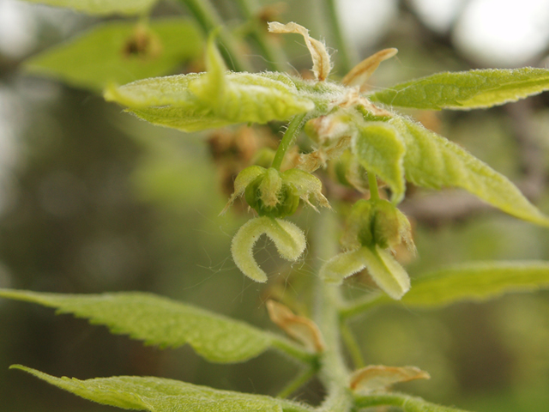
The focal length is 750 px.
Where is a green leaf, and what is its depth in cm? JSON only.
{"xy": [211, 98], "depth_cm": 4.6}
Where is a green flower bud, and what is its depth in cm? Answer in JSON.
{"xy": [276, 190], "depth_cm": 5.3}
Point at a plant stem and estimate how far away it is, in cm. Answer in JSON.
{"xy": [288, 139], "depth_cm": 5.4}
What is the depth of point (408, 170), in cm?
5.0
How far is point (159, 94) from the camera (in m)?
0.05
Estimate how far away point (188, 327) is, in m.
0.07
